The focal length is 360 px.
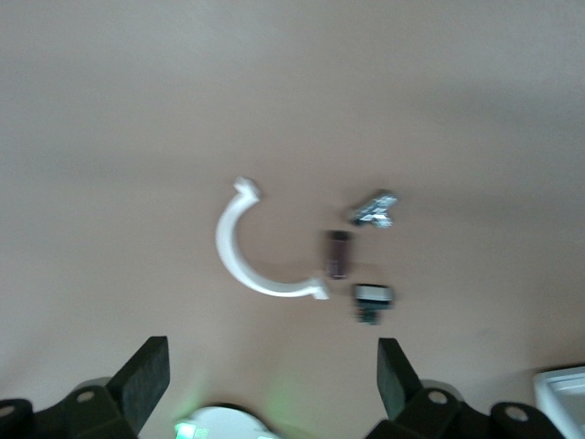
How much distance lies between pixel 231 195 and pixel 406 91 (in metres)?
0.249

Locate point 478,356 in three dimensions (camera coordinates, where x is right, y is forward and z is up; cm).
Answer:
(28.1, 54.0, -20.4)

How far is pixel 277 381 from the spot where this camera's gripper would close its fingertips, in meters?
0.499

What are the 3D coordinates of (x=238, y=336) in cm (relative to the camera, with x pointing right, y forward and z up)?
(-9.4, 58.0, -18.5)

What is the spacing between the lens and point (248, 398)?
0.642 meters

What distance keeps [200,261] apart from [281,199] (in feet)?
0.529

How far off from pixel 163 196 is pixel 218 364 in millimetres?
314

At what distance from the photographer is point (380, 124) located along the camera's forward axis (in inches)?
16.20

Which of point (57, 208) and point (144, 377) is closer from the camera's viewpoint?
point (144, 377)

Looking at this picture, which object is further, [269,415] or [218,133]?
[269,415]

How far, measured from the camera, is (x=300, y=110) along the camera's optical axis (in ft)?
1.364

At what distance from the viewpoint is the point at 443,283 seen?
1.615ft

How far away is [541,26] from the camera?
35.3 centimetres

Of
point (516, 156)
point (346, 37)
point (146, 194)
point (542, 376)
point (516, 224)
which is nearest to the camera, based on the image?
point (346, 37)

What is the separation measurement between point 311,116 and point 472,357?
1.431ft

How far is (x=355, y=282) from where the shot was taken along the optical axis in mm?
508

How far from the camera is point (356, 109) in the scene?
408 mm

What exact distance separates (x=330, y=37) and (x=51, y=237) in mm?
495

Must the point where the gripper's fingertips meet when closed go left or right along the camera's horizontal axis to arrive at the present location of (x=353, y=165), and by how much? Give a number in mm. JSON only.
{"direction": "right", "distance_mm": 81}

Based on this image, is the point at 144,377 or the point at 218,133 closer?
the point at 144,377

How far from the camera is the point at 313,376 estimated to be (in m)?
0.599

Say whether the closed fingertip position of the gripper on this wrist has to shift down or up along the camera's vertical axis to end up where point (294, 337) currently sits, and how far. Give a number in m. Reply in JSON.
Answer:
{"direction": "down", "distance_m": 0.119}

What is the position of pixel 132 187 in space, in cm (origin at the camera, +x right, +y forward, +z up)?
(-22.4, 48.6, 4.9)

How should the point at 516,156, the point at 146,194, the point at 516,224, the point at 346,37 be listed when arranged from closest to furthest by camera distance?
the point at 346,37, the point at 516,156, the point at 516,224, the point at 146,194

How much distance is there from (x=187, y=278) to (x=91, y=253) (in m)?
0.155

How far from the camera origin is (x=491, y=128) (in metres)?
0.399

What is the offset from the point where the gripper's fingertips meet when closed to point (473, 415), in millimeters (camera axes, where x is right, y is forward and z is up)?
(64, -59, 5)
